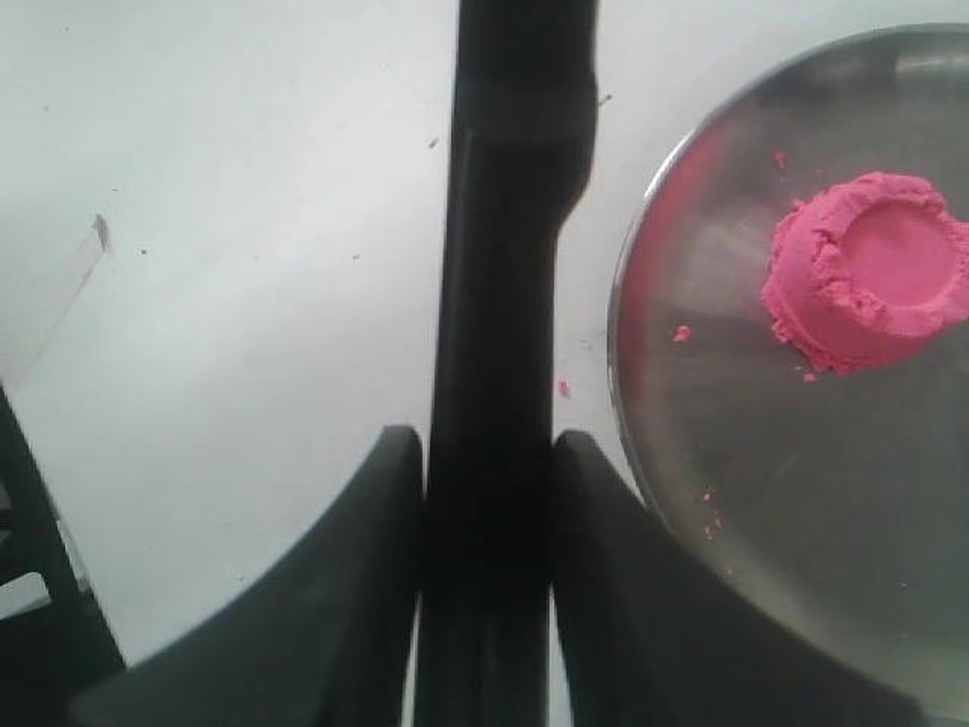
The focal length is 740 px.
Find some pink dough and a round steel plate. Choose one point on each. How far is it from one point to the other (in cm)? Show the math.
Pink dough: pixel (871, 273), depth: about 28.9 cm
Round steel plate: pixel (713, 456), depth: about 31.2 cm
Gap across the image: about 9.1 cm
Depth gap = 31.2 - 28.9 = 2.3 cm
Straight-line distance = sqrt(gap across the image^2 + depth gap^2) = sqrt(9.1^2 + 2.3^2) = 9.4 cm
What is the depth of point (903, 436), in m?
0.31
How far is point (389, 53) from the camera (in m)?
0.39
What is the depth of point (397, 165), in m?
0.37
